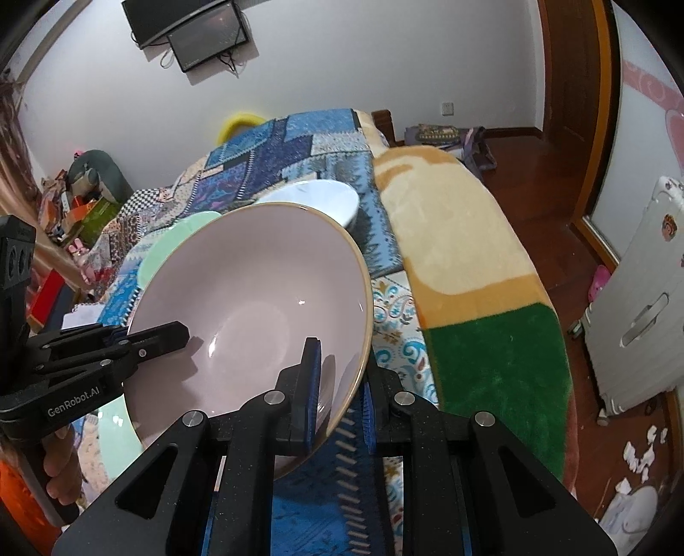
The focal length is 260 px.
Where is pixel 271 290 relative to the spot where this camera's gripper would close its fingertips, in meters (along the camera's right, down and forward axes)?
(-0.042, -0.033, 0.040)

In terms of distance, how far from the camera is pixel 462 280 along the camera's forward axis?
20.8 cm

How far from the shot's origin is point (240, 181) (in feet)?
2.09

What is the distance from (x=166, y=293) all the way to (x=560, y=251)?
1290 millimetres

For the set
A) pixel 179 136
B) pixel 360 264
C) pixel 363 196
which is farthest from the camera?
pixel 179 136

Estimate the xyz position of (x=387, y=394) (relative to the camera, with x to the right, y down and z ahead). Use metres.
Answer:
(0.018, 0.036, 0.080)

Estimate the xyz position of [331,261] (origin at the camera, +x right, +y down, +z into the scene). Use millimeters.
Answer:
(-2, -12, 135)

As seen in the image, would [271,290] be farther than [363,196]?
No

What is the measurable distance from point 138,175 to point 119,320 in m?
1.57

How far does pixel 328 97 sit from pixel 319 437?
1596 mm

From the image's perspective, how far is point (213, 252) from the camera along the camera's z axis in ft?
0.55

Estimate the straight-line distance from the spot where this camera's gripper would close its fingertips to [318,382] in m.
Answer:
0.04

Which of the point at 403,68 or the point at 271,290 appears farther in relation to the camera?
the point at 403,68

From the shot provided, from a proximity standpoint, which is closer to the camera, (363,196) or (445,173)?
(445,173)

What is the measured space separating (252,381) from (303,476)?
0.08m

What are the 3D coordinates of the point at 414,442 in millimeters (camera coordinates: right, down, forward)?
(21, 41, 57)

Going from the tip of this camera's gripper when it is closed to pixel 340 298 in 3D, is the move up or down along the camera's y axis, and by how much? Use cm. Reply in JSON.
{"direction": "up", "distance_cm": 3.0}

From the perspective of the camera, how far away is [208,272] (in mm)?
171

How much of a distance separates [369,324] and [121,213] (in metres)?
1.21

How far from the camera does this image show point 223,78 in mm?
1026

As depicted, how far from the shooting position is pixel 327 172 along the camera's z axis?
1.215 ft

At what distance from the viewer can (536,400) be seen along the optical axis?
0.14m

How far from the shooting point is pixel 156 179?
4.521 feet

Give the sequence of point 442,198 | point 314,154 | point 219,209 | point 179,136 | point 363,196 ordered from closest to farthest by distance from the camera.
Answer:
1. point 442,198
2. point 363,196
3. point 314,154
4. point 219,209
5. point 179,136

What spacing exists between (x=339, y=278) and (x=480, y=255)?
156mm

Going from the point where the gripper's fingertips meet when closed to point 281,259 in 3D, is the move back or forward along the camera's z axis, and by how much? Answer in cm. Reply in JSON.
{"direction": "forward", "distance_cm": 3.1}

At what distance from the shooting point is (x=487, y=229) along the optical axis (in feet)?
0.73
